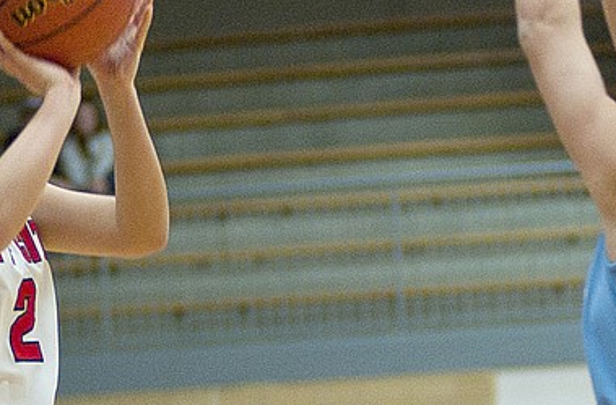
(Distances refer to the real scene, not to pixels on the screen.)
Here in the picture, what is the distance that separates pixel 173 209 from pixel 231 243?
16.2 inches

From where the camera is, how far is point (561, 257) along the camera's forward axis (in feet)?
62.9

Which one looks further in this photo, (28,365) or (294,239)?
(294,239)

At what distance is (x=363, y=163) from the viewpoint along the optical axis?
69.8ft

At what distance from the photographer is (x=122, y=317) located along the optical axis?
19556mm

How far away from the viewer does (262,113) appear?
72.6 feet

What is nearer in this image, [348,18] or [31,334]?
[31,334]

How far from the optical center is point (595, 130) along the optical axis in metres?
4.25

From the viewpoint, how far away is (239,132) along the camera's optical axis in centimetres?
2216

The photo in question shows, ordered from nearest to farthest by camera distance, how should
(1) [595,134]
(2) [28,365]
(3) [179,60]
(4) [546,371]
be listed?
(1) [595,134], (2) [28,365], (4) [546,371], (3) [179,60]

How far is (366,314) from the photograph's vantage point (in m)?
19.2

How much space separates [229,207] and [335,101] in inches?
105

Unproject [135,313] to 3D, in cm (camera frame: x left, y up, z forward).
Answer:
(102, -65, 1949)

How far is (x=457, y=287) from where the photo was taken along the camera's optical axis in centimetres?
1904

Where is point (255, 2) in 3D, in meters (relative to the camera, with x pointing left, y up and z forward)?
(0.40, 1.53, 25.16)

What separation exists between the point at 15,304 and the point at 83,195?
0.51 meters

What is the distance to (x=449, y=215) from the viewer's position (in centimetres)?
1985

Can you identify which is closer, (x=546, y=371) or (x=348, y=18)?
(x=546, y=371)

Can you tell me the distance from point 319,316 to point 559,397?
1632 millimetres

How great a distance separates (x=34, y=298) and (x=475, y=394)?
13453mm

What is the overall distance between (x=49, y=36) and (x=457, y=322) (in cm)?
1382

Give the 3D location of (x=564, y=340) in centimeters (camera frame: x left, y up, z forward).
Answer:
(-142, -77, 1830)

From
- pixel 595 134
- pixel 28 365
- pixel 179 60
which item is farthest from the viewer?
pixel 179 60
